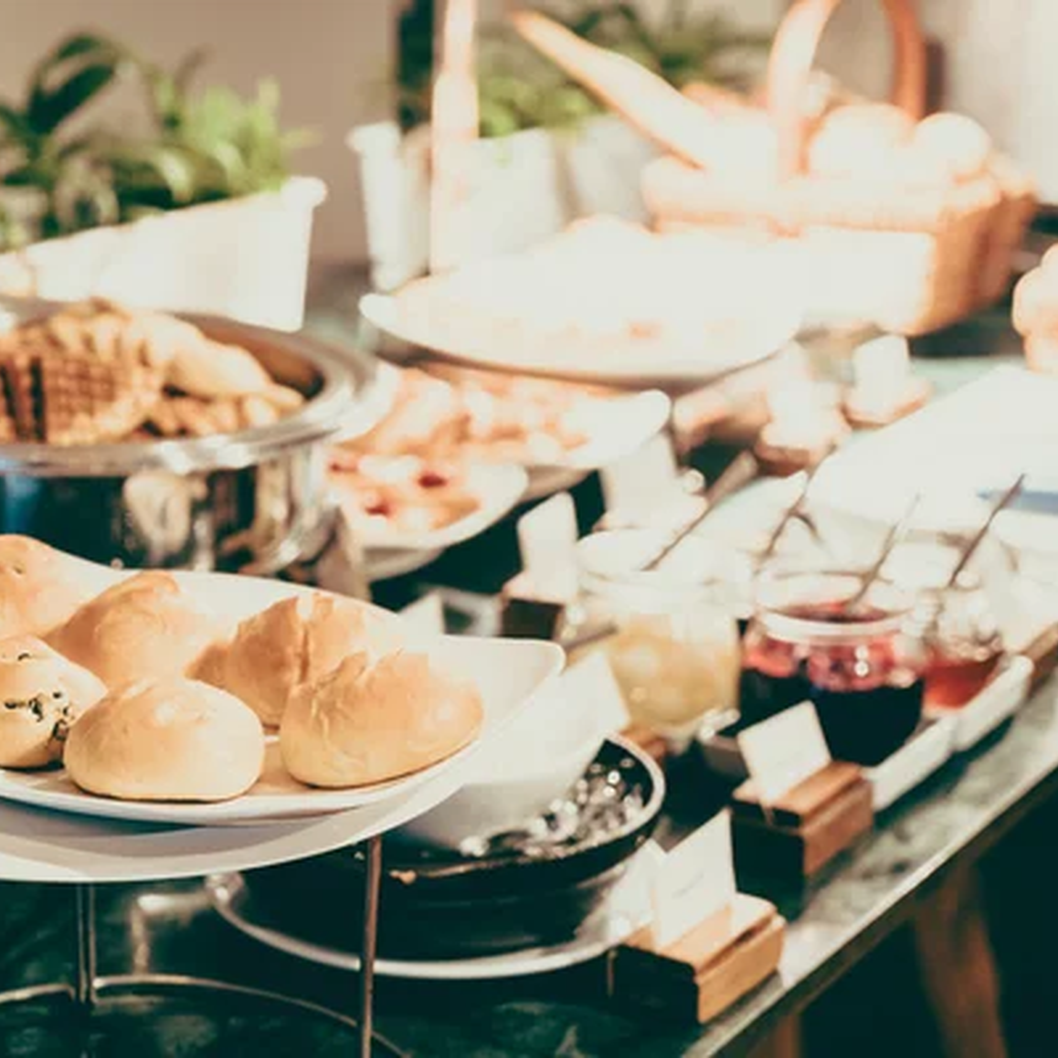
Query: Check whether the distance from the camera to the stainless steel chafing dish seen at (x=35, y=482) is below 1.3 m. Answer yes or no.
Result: No
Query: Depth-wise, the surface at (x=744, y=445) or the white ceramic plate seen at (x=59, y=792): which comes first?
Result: white ceramic plate seen at (x=59, y=792)
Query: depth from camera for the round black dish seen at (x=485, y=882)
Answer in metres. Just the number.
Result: 1.47
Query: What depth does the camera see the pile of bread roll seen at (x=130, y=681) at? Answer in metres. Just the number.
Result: 1.33
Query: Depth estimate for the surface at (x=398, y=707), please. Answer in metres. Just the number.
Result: 1.24
